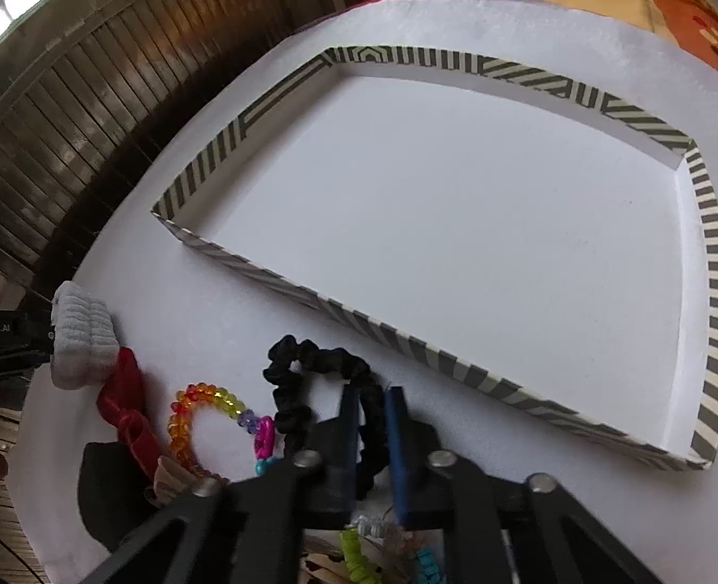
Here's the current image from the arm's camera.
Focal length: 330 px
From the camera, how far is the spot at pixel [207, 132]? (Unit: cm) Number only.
28
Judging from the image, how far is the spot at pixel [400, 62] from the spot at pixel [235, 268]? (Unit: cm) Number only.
22
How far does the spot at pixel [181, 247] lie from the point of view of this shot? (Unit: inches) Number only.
8
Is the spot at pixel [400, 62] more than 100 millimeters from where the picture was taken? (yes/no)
yes
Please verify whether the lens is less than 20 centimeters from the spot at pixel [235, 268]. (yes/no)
yes
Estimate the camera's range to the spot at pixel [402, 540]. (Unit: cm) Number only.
10
